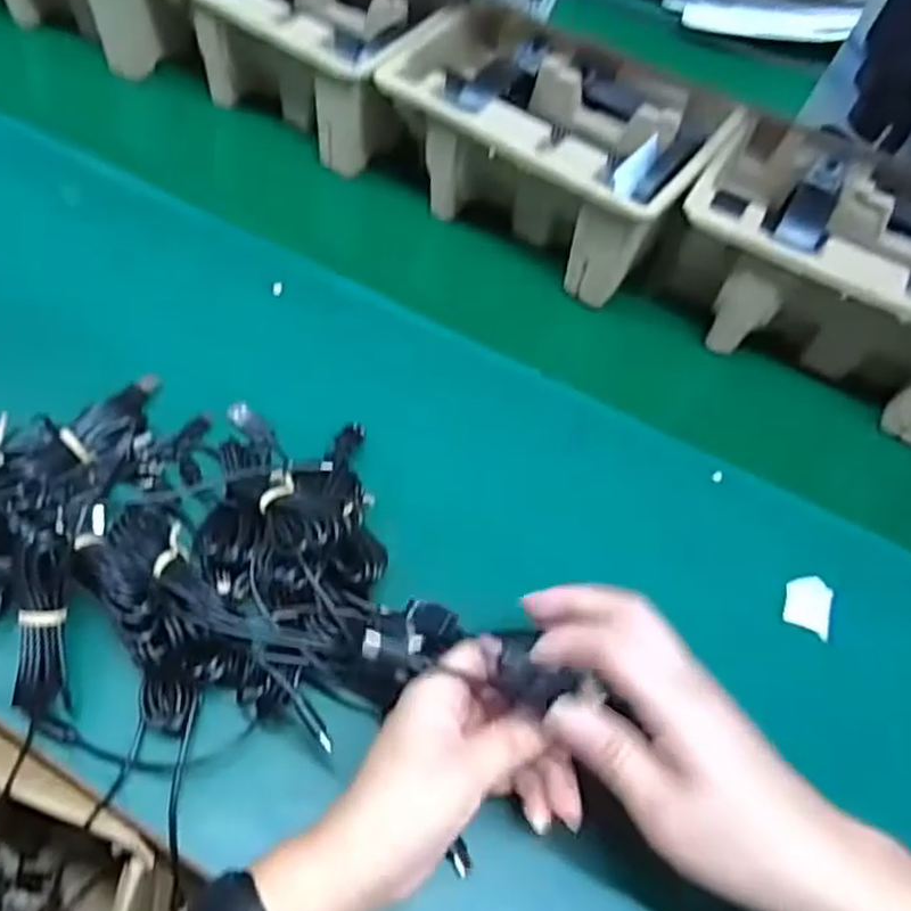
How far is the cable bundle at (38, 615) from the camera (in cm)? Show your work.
Edges: (43, 529), (40, 724)
Actual size ≈ 9.5 cm
Size in pixels = √((43 - 40)² + (724 - 529)²) = 195 px
Focal length ≈ 780 px
Depth = focal length · actual size / size in pixels = 780 · 9.5 / 195 = 38.0 cm
